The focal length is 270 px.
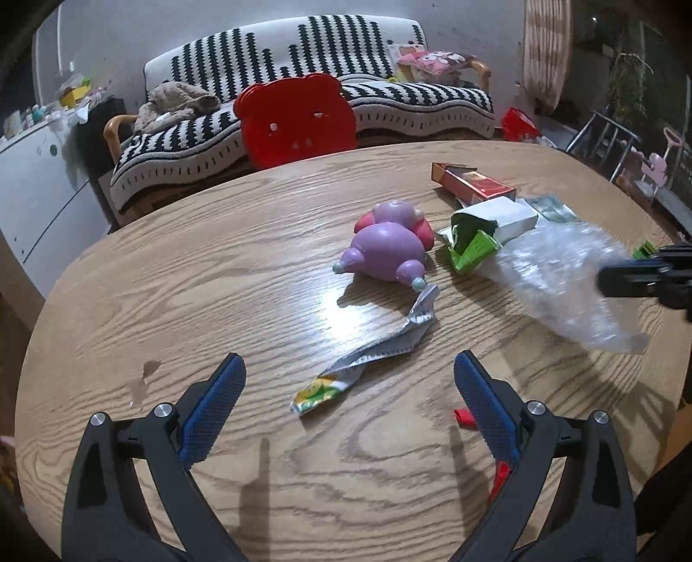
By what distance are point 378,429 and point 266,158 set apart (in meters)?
0.593

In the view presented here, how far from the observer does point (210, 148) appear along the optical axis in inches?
27.62

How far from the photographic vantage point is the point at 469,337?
157 millimetres

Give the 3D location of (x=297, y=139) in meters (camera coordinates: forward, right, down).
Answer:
(0.612, -0.128, -0.364)

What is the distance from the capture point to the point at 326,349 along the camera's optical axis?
0.159 meters

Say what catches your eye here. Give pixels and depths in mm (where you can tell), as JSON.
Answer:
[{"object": "round wooden table", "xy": [173, 303], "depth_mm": 191}, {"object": "torn white-and-green box", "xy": [498, 216], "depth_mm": 174}, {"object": "red scrap", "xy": [465, 417]}, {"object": "red chair", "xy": [296, 121], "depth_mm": 590}, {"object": "red carton", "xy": [474, 182], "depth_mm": 236}, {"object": "twisted silver wrapper", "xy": [376, 350], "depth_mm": 147}]

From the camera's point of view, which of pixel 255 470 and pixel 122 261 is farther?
pixel 122 261

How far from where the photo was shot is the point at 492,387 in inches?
3.13

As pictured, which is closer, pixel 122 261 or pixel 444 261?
pixel 444 261

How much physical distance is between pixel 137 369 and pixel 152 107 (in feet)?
4.305

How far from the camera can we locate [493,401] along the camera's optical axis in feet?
0.241

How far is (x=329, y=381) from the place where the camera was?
0.450 feet

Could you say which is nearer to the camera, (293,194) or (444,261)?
(444,261)

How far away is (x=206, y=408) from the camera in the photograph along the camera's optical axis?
2.85 inches

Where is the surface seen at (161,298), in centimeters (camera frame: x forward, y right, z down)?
(19.5, -16.7, 1.6)

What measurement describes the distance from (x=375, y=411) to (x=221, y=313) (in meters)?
0.129

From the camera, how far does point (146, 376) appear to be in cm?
14.3

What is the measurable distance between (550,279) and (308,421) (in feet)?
0.498
